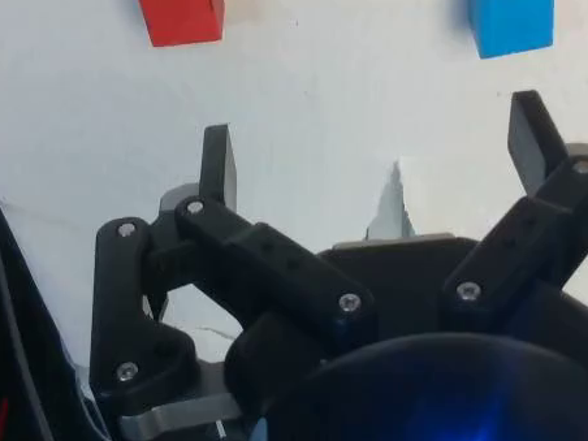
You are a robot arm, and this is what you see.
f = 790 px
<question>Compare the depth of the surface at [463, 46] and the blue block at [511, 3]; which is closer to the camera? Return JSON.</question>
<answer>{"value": "blue block at [511, 3]"}</answer>
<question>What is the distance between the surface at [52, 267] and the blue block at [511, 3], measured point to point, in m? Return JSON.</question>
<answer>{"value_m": 0.512}</answer>
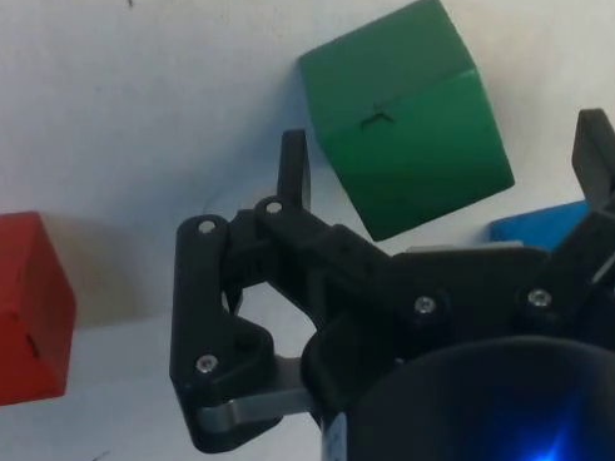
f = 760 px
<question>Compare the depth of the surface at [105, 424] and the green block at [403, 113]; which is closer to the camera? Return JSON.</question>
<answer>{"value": "green block at [403, 113]"}</answer>
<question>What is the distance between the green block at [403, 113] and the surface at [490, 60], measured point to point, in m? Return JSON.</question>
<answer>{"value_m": 0.065}</answer>
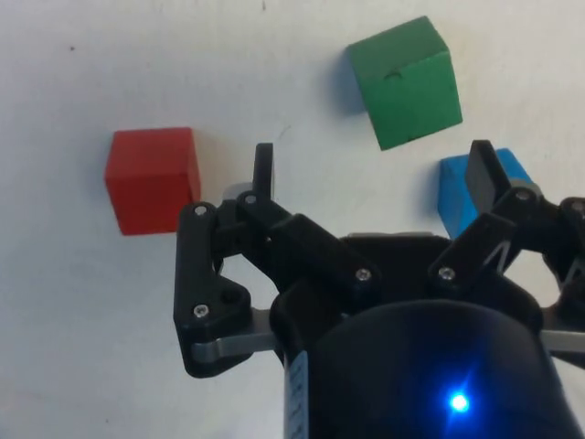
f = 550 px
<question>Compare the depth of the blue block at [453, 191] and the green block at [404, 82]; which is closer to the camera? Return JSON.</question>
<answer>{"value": "green block"}</answer>
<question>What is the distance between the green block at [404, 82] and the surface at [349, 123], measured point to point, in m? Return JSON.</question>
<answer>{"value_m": 0.074}</answer>
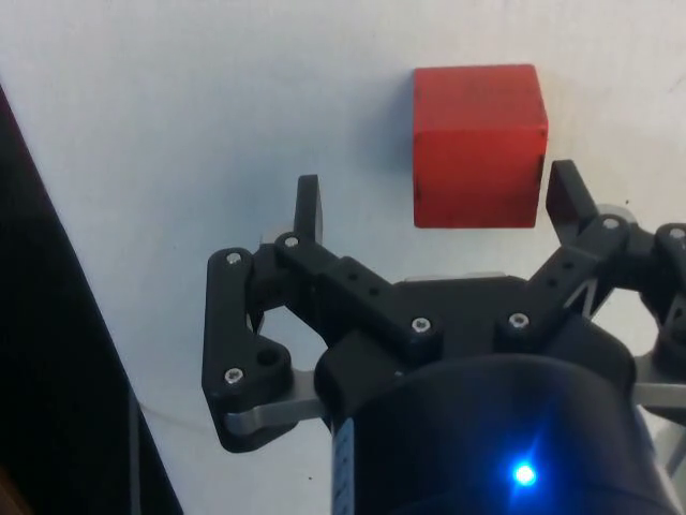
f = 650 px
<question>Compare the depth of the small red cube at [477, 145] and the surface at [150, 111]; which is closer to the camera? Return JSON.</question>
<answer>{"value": "small red cube at [477, 145]"}</answer>
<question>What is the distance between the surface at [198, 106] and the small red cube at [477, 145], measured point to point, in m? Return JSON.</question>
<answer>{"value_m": 0.135}</answer>
